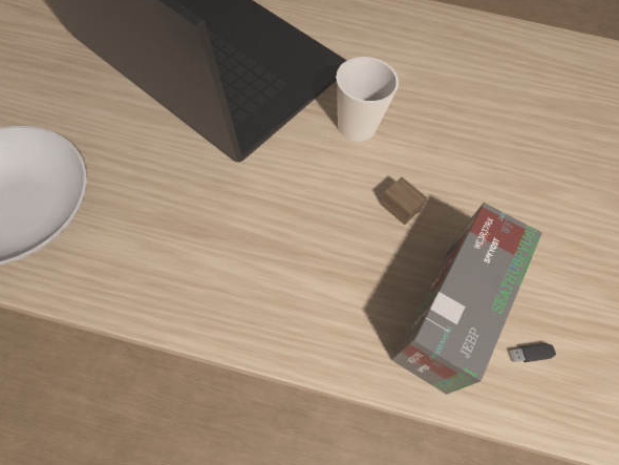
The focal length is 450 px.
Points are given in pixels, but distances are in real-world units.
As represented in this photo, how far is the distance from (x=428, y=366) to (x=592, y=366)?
0.197 m

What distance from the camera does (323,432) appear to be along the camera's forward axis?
114.1 centimetres

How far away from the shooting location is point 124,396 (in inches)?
45.44

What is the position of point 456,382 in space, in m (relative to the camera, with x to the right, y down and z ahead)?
(0.134, 0.136, 0.406)

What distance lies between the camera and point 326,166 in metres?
0.567

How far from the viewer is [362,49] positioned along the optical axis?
665mm

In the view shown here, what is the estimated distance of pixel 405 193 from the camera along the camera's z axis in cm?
52.1

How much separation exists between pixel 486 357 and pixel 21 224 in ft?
1.648

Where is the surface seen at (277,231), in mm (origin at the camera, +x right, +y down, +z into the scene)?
(-37, -1, 522)

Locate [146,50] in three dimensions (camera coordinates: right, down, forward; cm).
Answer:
(-17.6, -19.6, 48.1)

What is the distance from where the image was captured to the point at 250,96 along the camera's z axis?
0.595 metres

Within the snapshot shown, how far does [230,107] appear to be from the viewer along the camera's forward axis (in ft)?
1.918

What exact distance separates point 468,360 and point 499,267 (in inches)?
3.79

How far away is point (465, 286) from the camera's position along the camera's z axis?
1.338ft

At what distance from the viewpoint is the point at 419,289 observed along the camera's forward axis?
19.68 inches

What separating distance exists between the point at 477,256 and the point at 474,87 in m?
0.331
